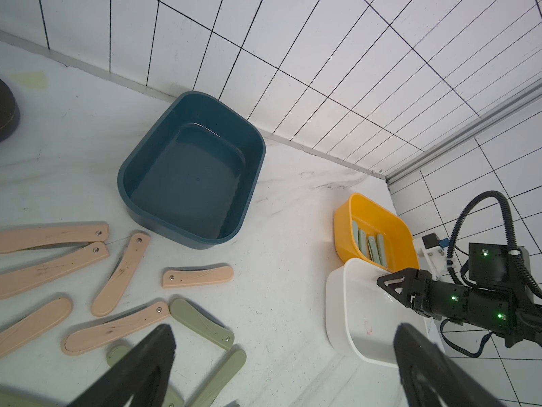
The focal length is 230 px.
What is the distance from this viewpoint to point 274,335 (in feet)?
1.183

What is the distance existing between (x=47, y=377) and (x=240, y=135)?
38.7 centimetres

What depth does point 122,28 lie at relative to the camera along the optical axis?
1.198 ft

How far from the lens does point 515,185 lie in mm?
560

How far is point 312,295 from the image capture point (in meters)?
0.428

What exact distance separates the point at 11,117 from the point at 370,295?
64.9 centimetres

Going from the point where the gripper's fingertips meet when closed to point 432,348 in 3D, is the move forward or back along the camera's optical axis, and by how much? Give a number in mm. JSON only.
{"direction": "back", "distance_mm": 19}

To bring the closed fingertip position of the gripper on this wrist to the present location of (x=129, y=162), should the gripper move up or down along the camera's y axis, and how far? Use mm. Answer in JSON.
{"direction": "up", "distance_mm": 98}

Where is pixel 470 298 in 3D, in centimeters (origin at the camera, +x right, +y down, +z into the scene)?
(31.4, 14.1, 34.8)

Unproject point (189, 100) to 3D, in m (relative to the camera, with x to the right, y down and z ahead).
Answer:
(-0.135, -0.162, 0.390)

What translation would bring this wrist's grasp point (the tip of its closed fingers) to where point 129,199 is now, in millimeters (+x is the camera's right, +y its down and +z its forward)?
(-166, -55, 174)

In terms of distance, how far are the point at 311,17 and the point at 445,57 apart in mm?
307

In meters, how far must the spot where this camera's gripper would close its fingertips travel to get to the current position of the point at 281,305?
0.313

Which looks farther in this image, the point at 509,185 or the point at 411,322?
the point at 509,185

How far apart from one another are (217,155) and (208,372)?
1.060 feet

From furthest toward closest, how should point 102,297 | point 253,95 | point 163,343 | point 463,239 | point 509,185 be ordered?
point 463,239 → point 509,185 → point 253,95 → point 102,297 → point 163,343

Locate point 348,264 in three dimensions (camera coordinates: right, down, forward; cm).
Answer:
(14.5, 10.5, 41.9)

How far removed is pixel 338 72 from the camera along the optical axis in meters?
0.468

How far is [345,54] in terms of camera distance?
1.434 ft

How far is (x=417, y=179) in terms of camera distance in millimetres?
769

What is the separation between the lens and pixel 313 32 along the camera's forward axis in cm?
39.9

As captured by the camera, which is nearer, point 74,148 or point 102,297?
point 102,297

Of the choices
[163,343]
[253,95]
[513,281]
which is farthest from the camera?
[253,95]

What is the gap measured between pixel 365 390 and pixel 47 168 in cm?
58.6

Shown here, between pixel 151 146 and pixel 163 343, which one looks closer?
pixel 163 343

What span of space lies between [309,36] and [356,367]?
1.866 feet

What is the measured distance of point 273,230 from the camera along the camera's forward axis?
442 millimetres
